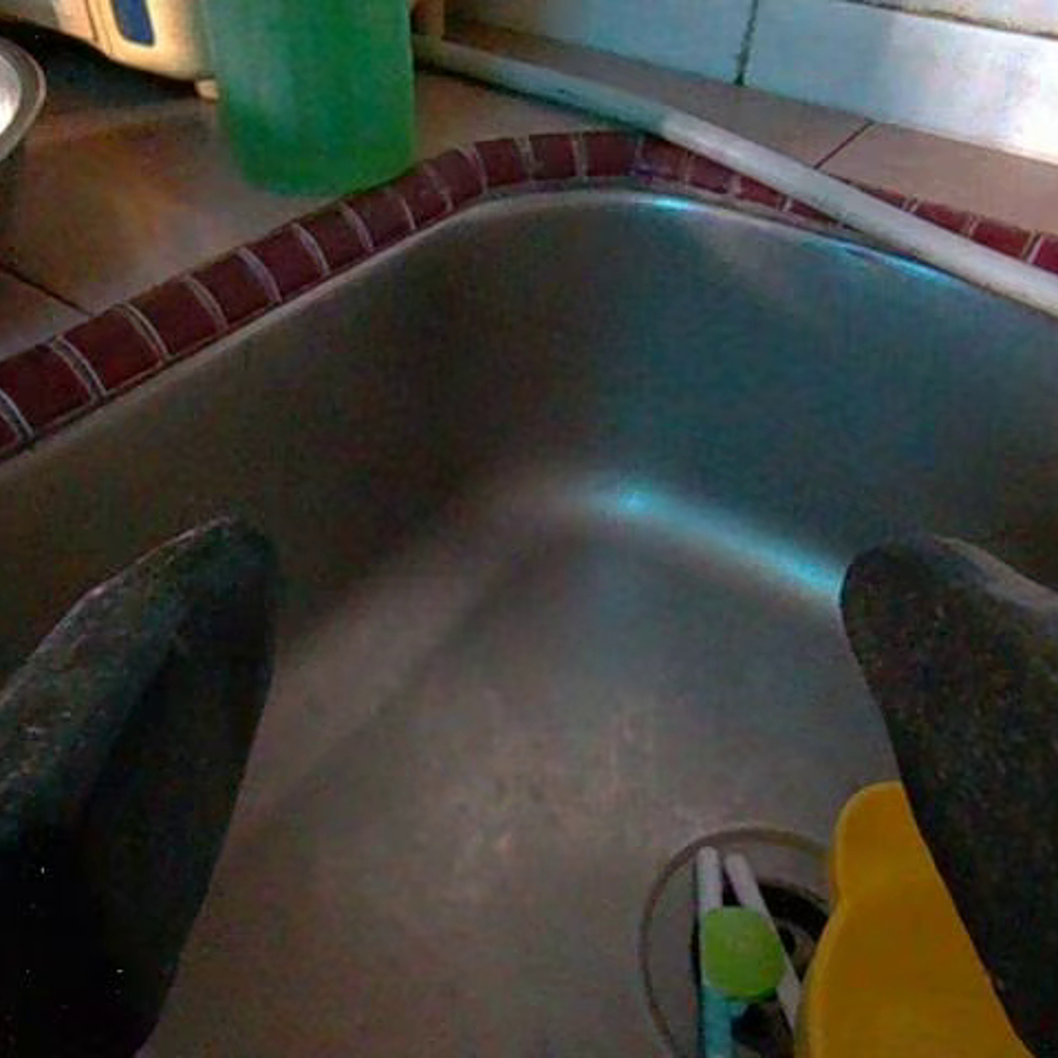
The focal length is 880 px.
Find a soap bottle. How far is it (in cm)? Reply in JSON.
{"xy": [314, 71], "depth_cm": 25.4}
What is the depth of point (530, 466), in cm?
36.2
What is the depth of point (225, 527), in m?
0.091
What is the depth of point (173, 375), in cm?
22.7
